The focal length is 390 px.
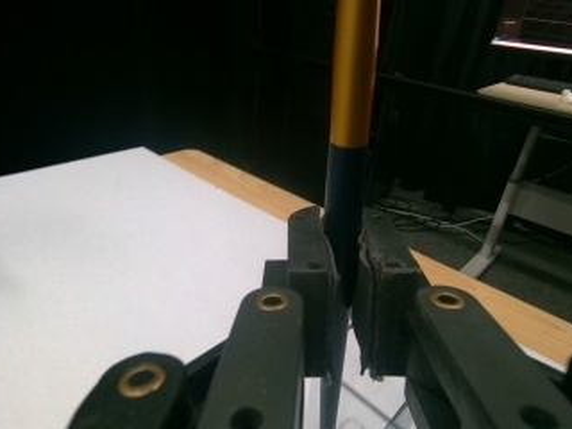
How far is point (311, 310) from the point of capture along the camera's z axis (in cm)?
7.4

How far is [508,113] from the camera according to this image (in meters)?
0.927

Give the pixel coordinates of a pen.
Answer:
(347, 126)

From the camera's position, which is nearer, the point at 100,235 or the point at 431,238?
the point at 100,235

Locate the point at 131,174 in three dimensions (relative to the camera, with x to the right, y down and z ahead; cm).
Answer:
(-22.4, -5.8, 57.3)

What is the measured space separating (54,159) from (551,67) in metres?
1.798

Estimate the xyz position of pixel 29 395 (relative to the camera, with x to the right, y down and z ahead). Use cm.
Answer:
(-17.1, 12.1, 26.4)

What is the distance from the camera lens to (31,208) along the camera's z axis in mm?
468

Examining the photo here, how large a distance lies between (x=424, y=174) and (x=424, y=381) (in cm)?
219.3

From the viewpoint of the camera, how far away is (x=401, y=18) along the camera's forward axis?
1767 millimetres

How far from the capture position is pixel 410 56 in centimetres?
186.9

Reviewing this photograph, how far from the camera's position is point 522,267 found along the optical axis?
1646 mm

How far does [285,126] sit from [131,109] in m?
0.583

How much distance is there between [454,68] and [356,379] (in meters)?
1.890

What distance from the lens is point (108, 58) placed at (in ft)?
3.911

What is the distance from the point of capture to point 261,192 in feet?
1.989

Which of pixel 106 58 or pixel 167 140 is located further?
pixel 167 140

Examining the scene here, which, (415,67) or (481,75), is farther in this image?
(415,67)
